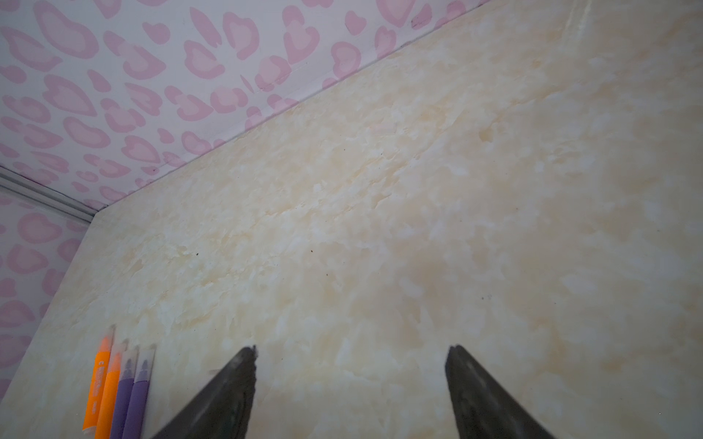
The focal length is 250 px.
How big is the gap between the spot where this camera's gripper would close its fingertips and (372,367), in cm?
15.0

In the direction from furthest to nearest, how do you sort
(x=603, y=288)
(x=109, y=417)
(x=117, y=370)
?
(x=117, y=370) → (x=109, y=417) → (x=603, y=288)

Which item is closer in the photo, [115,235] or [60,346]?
[60,346]

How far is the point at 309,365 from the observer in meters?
0.25

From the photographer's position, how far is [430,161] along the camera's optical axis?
0.984 ft

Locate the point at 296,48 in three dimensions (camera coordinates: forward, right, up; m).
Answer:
(0.446, -0.096, 0.292)

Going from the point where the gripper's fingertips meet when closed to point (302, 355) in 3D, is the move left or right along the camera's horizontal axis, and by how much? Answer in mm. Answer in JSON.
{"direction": "left", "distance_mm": 49}

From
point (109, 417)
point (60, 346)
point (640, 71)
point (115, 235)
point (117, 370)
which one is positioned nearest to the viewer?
point (640, 71)

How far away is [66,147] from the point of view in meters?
0.53

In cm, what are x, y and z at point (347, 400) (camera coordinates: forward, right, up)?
(22.0, -0.1, -15.0)

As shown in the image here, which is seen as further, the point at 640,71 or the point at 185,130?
the point at 185,130

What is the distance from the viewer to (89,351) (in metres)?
0.39

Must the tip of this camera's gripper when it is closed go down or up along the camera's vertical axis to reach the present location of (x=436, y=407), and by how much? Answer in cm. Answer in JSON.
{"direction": "down", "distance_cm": 8.6}

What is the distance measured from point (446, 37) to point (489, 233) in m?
0.33

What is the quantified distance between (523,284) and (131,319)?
1.743 feet

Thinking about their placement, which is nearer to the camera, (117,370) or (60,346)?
(117,370)

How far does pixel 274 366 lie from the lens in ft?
0.85

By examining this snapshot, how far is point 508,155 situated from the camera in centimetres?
26.4

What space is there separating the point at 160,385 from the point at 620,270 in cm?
48.6

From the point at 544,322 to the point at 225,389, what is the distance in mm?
223

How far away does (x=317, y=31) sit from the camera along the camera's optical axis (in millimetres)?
429

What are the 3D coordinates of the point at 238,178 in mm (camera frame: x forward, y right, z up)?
(449, -201, 72)

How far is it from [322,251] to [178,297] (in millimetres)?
244

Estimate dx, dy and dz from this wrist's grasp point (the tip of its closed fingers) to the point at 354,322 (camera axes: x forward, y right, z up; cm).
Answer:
(15.3, 0.5, -4.6)

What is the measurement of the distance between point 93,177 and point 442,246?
2.664ft

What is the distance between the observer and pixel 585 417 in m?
0.16

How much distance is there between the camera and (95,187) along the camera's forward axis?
2.050ft
